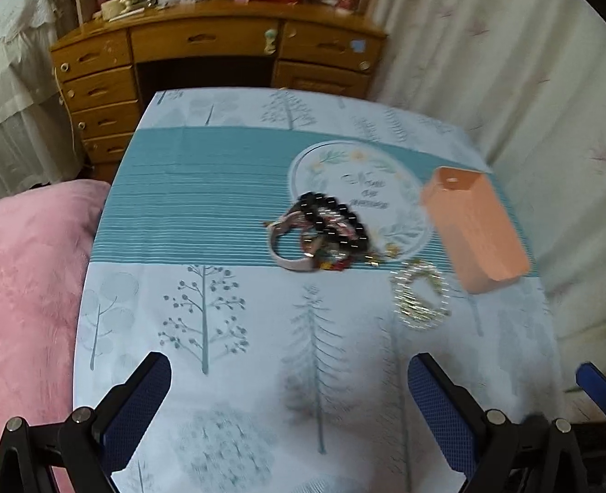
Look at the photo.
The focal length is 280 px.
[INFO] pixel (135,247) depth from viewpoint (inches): 10
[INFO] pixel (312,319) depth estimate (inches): 10
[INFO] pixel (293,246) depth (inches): 12
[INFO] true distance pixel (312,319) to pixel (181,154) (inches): 11
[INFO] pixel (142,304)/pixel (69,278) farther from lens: pixel (69,278)
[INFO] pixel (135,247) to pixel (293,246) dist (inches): 7
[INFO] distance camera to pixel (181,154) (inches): 13
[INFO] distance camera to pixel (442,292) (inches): 12
